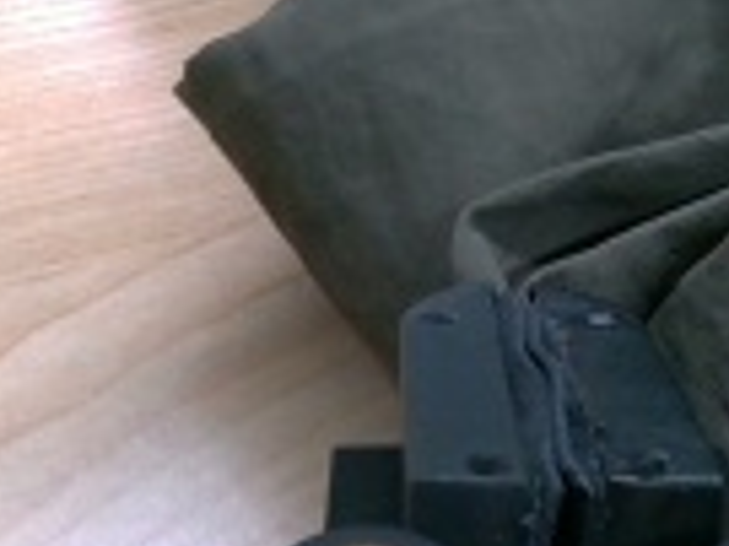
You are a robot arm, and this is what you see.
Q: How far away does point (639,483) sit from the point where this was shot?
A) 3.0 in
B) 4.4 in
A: A)
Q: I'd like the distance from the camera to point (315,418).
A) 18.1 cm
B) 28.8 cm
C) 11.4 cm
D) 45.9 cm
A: A)
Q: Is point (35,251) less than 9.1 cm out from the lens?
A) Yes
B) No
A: B)
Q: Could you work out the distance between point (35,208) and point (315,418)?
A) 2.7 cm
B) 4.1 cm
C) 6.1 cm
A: C)
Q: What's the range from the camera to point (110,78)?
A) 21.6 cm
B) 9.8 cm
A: A)
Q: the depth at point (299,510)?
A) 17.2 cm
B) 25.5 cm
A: A)
